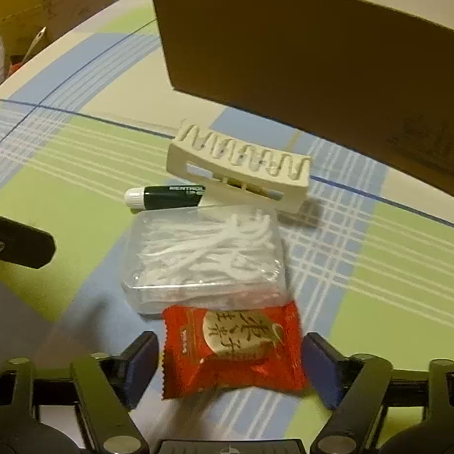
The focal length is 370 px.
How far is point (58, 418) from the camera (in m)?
0.156
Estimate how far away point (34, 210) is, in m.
0.260
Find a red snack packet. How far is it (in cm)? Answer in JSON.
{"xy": [231, 349], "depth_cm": 16.0}
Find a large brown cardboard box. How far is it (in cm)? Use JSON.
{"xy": [410, 62], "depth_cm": 17.6}
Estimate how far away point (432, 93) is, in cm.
18.2
